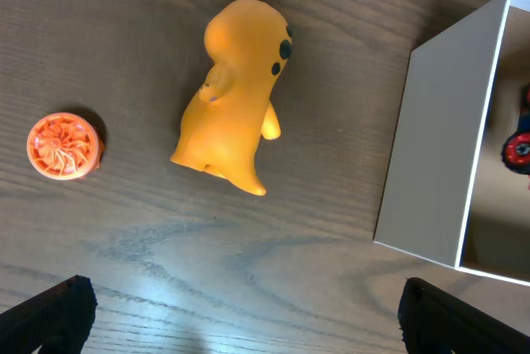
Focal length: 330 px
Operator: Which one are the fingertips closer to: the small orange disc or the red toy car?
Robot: small orange disc
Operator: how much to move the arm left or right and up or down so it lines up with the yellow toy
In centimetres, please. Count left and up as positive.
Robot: +0.8, +1.5
